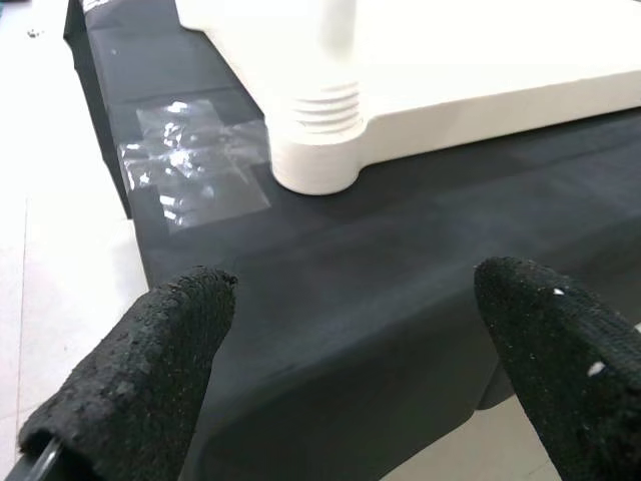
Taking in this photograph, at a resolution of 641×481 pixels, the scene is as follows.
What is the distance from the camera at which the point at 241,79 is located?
0.307 m

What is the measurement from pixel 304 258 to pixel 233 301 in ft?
0.263

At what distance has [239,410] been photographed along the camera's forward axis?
137 mm

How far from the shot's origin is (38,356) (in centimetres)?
89.9

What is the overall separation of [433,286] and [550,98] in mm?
171

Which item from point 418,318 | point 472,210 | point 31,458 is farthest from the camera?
point 472,210

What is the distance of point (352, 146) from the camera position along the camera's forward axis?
0.684ft

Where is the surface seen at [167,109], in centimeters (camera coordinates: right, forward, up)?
(-11.0, 28.5, 9.3)

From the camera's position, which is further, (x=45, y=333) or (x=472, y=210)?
(x=45, y=333)

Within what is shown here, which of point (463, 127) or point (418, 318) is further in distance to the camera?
point (463, 127)

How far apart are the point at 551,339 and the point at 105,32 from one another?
48.0cm

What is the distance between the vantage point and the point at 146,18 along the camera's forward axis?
0.441 meters

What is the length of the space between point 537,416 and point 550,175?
0.670 ft

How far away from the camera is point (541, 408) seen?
75mm

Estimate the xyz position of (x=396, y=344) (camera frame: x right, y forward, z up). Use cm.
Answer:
(2.9, 16.3, -4.1)

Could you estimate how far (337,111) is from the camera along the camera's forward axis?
195 millimetres

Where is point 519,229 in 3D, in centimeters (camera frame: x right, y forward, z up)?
(9.9, 20.6, 0.6)

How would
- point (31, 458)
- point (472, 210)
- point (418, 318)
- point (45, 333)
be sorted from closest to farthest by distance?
point (31, 458), point (418, 318), point (472, 210), point (45, 333)

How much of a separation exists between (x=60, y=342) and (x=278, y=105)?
0.981 meters

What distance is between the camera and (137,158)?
23.9 cm

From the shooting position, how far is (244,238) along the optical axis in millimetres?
192

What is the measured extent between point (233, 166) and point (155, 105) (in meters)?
0.102
